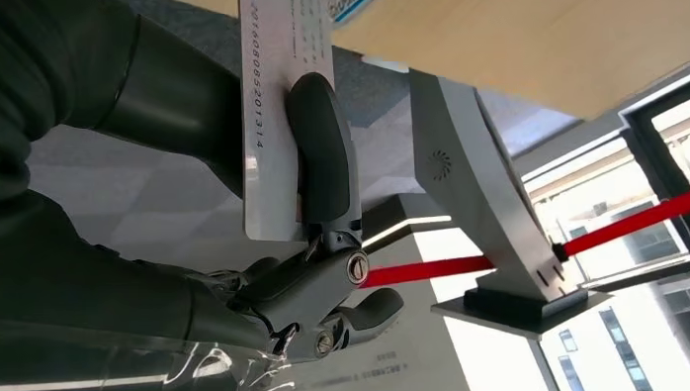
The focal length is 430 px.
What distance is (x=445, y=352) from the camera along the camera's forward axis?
111.01 inches

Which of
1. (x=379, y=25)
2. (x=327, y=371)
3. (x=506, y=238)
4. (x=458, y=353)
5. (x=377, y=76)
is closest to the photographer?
(x=379, y=25)

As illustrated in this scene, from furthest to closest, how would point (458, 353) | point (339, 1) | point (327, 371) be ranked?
point (327, 371) > point (458, 353) > point (339, 1)

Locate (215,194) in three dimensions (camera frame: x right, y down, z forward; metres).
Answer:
(-0.661, -0.005, 2.150)

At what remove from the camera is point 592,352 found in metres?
3.259

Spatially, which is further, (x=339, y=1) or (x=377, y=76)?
(x=377, y=76)

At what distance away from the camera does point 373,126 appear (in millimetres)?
1993

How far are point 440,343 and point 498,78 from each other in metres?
2.746

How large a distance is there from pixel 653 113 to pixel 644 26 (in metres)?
2.942

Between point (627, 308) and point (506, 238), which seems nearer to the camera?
point (506, 238)

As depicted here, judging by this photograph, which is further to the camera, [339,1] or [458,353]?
[458,353]

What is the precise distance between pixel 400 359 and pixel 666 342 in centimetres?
179.0

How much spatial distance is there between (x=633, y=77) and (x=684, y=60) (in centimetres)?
5.9

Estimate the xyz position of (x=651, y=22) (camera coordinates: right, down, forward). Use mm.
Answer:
(260, -147, 369)

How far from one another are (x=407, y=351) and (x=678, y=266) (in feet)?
6.071

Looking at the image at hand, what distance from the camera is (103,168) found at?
5.302ft

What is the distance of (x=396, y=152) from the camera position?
2377mm

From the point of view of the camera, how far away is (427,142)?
1.301 m

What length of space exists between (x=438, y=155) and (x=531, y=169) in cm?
198.3

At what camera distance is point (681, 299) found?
2.898 metres

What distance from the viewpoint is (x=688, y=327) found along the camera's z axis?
2.874m

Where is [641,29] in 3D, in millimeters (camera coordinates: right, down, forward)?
(256, -144, 376)

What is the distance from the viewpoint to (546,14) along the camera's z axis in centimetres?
30.5
